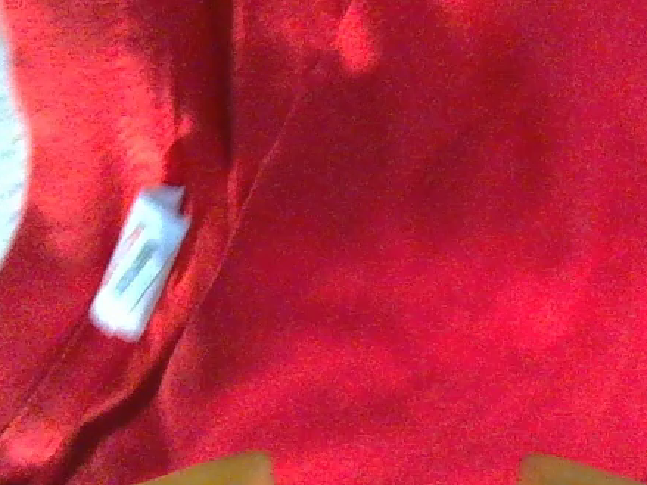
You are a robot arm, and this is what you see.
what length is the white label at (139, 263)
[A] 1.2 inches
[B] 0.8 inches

[A]

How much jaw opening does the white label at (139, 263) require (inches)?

0.4 inches

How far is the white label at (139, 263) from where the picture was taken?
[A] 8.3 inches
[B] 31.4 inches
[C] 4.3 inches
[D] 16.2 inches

[C]

